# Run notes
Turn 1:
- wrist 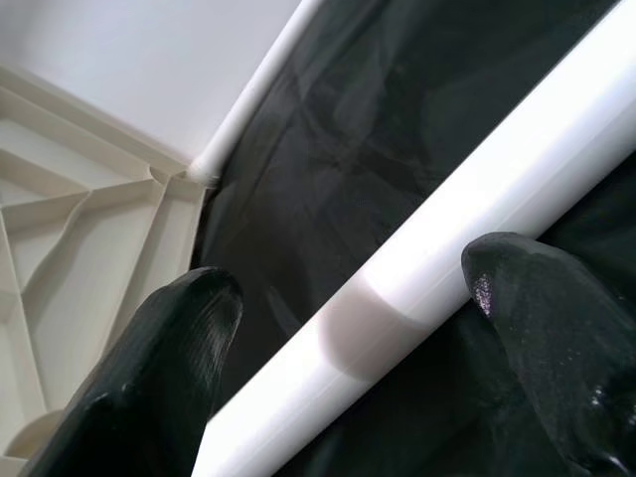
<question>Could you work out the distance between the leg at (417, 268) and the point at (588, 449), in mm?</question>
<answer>59</answer>
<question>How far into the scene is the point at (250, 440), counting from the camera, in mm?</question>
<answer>142</answer>
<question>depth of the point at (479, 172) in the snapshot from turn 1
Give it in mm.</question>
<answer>110</answer>
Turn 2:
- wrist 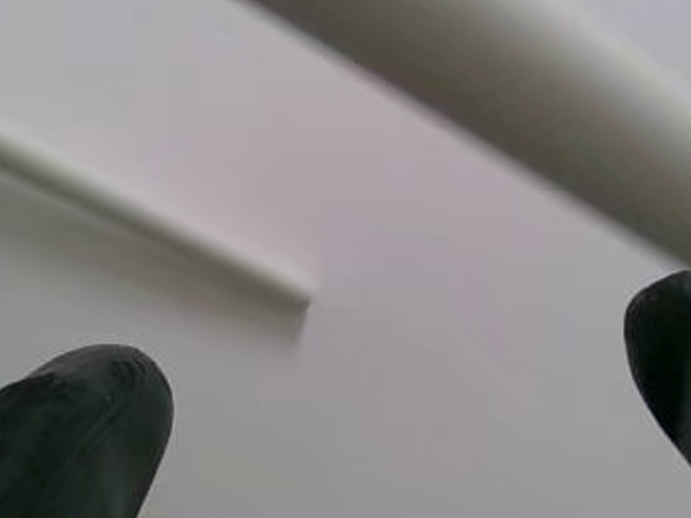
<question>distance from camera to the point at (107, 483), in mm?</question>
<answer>80</answer>
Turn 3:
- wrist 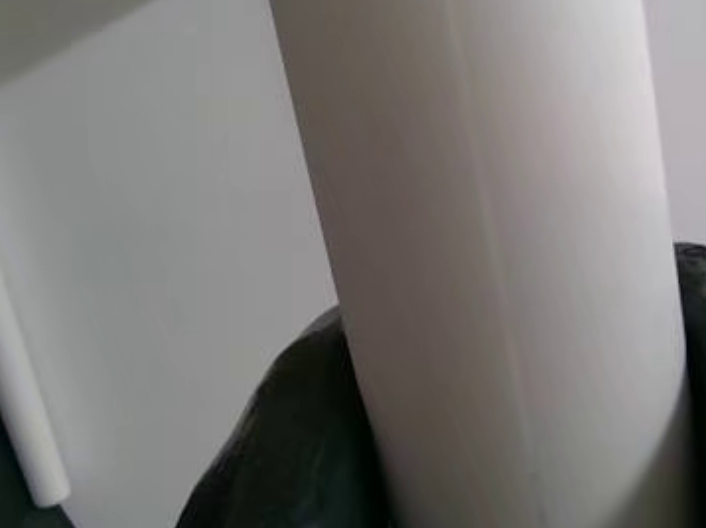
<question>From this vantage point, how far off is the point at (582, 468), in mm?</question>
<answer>64</answer>
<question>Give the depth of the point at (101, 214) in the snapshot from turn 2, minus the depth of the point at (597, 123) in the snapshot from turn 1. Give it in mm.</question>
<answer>414</answer>
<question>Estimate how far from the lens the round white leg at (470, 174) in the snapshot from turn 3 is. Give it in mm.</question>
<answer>60</answer>
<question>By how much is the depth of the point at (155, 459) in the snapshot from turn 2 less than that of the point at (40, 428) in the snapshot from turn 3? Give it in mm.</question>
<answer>453</answer>
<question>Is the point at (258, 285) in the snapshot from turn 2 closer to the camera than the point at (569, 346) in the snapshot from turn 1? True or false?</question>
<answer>False</answer>
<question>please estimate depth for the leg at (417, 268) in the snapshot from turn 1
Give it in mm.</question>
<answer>115</answer>
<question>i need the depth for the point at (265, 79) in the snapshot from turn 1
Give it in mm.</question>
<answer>550</answer>
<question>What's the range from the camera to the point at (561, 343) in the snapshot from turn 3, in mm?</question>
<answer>62</answer>
